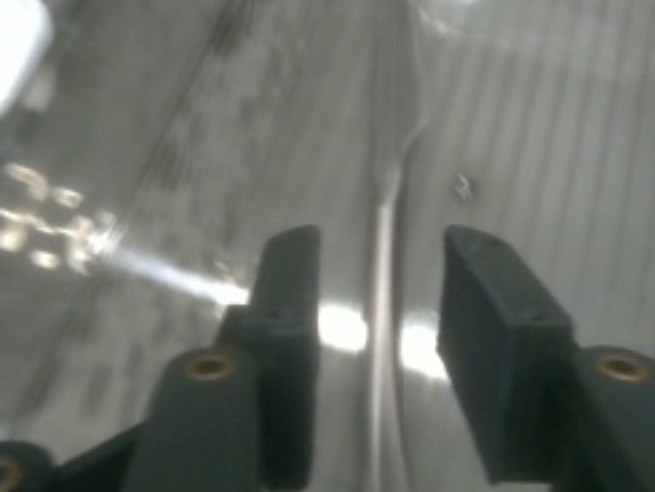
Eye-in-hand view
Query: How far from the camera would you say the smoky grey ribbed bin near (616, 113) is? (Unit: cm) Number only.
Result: 22.0
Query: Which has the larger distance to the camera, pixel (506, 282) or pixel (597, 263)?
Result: pixel (597, 263)
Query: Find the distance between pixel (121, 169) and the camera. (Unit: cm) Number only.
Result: 19.6
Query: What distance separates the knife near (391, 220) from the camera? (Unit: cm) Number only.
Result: 20.8
